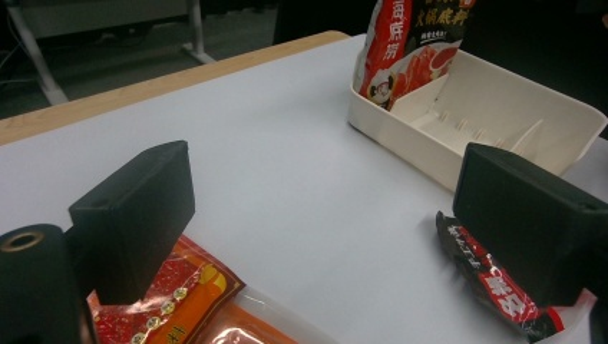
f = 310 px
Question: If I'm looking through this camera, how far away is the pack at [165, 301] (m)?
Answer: I'd estimate 0.207 m.

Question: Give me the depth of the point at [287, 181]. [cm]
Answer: Approximately 31.7 cm.

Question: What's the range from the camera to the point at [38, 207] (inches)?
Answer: Roughly 10.1 in from the viewpoint.

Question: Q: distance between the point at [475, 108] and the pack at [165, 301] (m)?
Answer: Around 0.402 m.

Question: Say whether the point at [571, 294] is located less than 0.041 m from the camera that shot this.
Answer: Nope.

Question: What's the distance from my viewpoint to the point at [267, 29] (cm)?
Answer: I'd estimate 230.4 cm.

